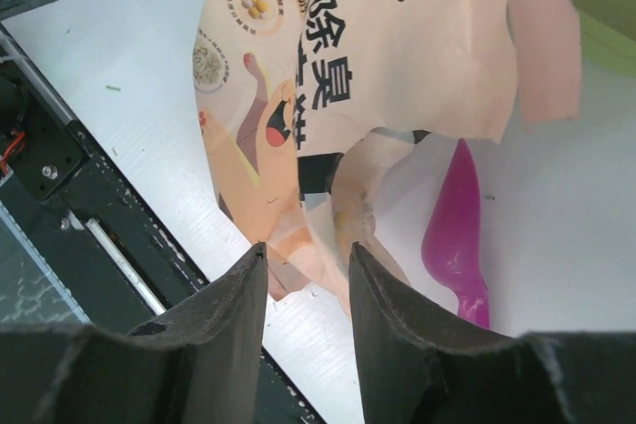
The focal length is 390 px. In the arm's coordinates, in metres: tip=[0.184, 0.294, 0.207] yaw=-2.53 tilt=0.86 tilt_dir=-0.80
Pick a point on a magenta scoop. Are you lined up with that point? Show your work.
Magenta scoop: at (452, 235)
Going straight down, the gripper lands at: (320, 239)
Gap right in the image: about 0.079 m
Gap up in the image: about -0.011 m
Image right, in the arm's axes = (cos(yaw), sin(yaw)) = (cos(-2.53), sin(-2.53)) = (-0.819, -0.574)
Image up, in the arm's axes = (-sin(yaw), cos(yaw)) = (0.574, -0.819)
Move = gap right * image right + gap up * image up = 0.079 * (-0.819, -0.574) + (-0.011) * (0.574, -0.819) = (-0.071, -0.036) m
New position = tip + move = (0.184, 0.294) + (-0.071, -0.036) = (0.113, 0.258) m
Distance to move = sqrt((-0.071)^2 + (-0.036)^2) = 0.080 m
Lined up (within 0.02 m)? 0.080 >= 0.02, so no
